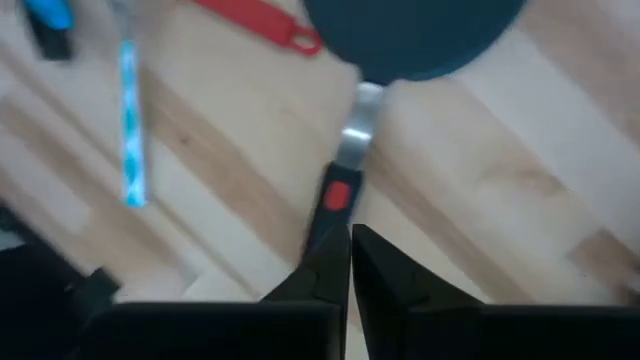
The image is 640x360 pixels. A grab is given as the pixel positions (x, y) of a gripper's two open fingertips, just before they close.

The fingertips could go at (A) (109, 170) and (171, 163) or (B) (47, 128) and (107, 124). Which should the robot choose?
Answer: A

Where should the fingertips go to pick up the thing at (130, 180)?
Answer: [[121, 130], [159, 131]]

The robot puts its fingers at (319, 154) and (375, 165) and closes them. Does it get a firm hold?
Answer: Yes

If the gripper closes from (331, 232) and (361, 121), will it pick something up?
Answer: No

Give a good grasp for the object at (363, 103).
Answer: [[312, 160], [379, 180]]

